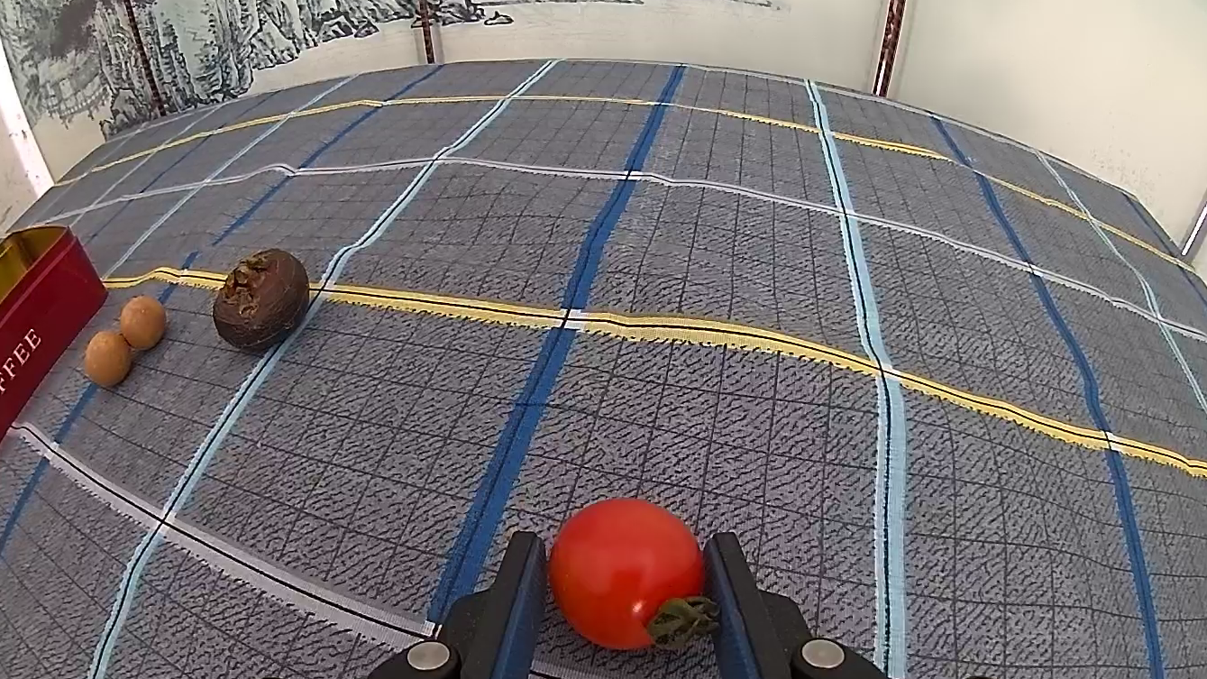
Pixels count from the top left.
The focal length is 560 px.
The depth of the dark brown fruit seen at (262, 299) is 165 mm.
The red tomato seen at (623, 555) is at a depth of 102 mm.
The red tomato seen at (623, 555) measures 29 mm across.
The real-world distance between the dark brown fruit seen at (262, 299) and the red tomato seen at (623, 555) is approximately 158 mm.
